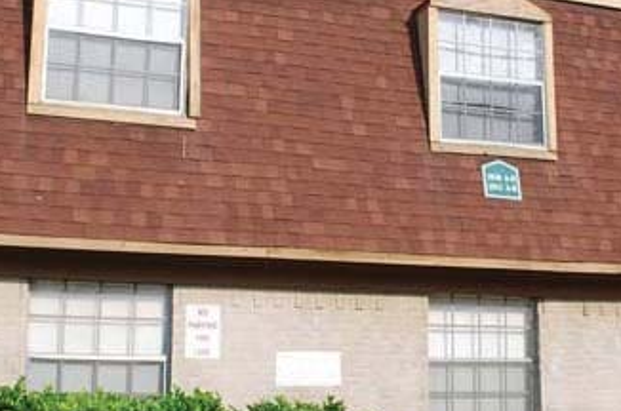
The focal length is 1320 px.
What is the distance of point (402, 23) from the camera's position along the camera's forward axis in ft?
46.8

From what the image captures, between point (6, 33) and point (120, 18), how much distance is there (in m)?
1.10

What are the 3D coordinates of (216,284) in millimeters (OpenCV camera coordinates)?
(-882, 742, 12525)

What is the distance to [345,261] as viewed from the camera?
41.1ft

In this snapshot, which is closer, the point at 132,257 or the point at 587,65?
the point at 132,257

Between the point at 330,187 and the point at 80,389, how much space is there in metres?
3.02

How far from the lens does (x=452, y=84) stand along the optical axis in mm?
14117

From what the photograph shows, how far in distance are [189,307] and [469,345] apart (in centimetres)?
307

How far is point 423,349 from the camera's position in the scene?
13.3m

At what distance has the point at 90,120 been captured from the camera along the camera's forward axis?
12375mm

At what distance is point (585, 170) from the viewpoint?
562 inches

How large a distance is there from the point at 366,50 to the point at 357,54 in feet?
0.43

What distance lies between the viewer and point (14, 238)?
11373 mm

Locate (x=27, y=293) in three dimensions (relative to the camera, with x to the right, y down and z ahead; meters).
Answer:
(-2.50, 0.78, 11.91)

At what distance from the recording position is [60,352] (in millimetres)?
12043

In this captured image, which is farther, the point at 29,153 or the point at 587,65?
the point at 587,65

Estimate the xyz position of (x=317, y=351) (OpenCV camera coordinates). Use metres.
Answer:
(0.07, 1.41, 12.83)

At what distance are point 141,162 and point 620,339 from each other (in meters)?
5.58

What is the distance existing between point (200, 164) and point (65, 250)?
5.26 ft

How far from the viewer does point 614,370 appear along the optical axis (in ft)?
46.4
